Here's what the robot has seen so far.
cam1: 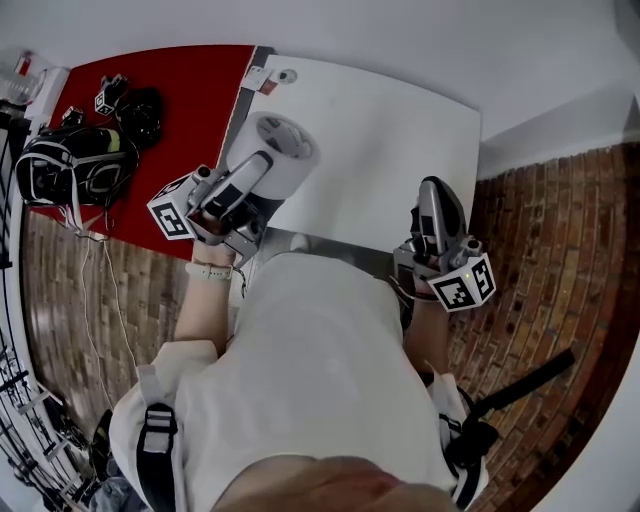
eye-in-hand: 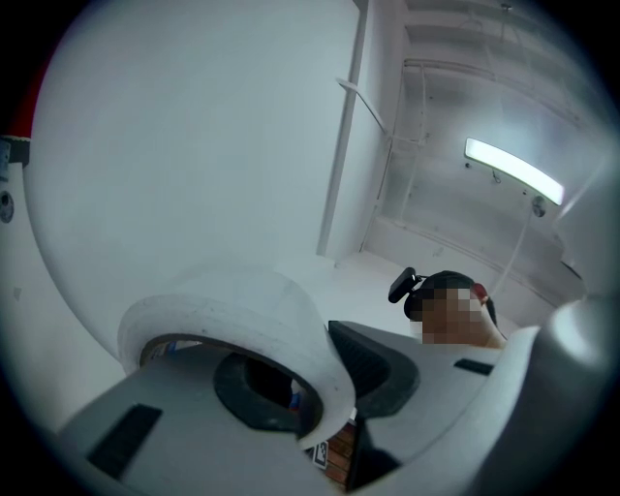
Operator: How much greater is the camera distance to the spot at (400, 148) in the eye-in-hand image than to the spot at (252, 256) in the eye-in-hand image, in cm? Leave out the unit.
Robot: 80
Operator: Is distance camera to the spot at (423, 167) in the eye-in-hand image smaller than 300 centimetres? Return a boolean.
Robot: true
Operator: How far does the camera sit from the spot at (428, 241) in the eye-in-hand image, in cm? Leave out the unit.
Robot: 153
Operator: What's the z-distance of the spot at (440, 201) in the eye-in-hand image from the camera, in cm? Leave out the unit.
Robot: 145
